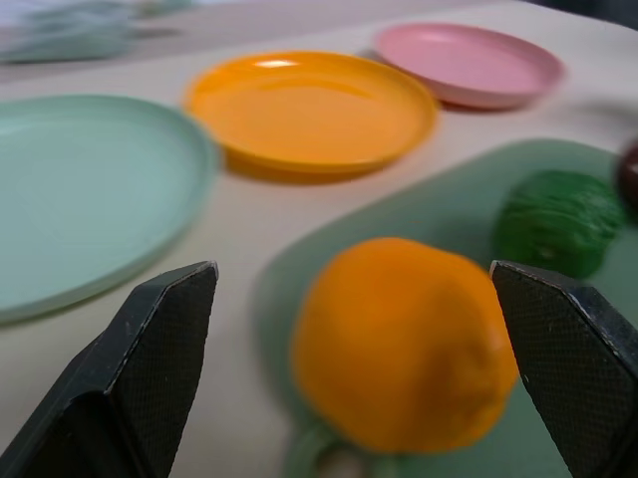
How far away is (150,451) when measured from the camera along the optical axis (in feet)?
0.208

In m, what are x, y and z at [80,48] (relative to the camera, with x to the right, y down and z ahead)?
(-0.242, -0.196, 0.393)

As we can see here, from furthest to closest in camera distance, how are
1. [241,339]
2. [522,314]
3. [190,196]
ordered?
[190,196] → [241,339] → [522,314]

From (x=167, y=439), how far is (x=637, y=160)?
0.898 ft

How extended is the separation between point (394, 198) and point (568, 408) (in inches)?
7.22

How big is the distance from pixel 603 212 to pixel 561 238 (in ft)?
0.077

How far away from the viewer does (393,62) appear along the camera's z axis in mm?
374

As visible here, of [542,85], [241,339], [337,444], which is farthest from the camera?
[542,85]

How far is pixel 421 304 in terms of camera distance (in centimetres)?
11.3

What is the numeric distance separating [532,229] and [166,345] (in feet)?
0.512

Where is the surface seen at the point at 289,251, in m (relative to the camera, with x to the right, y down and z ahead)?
(-0.015, 0.006, 0.203)

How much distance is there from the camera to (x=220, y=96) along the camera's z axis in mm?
324

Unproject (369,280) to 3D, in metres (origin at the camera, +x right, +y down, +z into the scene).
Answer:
(0.015, 0.012, 0.121)

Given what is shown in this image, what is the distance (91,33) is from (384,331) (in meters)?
0.447

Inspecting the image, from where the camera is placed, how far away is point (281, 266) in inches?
7.67

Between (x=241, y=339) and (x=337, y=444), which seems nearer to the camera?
(x=337, y=444)

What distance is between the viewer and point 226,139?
0.260 meters

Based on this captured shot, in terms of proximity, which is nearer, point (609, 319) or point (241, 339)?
point (609, 319)

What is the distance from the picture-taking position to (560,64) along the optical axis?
39.1 centimetres

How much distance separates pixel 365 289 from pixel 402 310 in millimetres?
13

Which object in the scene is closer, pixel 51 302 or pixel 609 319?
pixel 609 319

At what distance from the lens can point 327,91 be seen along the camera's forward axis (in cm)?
35.5

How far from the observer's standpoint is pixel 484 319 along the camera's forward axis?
0.358 feet
